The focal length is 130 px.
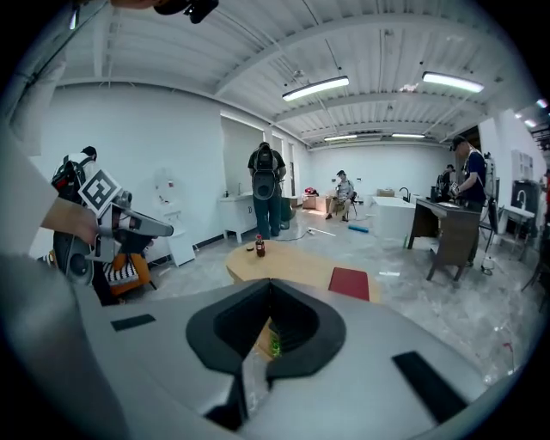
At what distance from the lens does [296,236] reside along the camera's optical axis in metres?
2.376

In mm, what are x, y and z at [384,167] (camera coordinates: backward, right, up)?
(-4028, 4419, 1975)

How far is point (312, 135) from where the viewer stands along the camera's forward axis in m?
4.396

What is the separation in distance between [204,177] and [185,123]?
1003mm

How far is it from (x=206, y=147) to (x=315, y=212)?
3455 mm

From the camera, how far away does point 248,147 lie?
3016 mm

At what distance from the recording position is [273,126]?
3624mm

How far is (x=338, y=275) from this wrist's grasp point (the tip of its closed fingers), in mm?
619

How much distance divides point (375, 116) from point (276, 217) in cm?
438.3

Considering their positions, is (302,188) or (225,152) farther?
(302,188)

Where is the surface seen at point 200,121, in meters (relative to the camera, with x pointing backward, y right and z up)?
(-1.843, -1.299, 1.713)

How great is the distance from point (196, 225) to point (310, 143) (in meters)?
5.814

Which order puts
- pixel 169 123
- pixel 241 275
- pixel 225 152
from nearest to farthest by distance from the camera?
pixel 241 275 → pixel 169 123 → pixel 225 152

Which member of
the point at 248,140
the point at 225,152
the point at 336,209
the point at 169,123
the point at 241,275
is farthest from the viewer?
the point at 336,209

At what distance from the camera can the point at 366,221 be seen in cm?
283.1

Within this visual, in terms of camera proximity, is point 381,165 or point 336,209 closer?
point 336,209

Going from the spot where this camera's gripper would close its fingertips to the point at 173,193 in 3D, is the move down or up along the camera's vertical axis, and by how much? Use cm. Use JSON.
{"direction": "up", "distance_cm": 36.4}

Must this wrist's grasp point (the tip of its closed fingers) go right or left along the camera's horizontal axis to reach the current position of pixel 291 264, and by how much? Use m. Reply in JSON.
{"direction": "right", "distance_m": 0.127}

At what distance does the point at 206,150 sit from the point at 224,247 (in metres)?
1.751

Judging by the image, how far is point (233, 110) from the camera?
7.742 feet

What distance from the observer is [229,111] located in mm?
2293

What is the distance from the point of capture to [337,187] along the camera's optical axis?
326.3 centimetres

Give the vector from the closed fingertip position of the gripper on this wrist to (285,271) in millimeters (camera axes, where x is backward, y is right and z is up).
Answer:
(-637, 83, -273)

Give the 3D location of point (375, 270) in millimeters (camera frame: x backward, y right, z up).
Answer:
(-1203, 1170, -613)

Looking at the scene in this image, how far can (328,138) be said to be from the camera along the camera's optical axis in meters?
4.265

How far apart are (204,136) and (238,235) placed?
74.87 inches

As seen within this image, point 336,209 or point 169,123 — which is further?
point 336,209
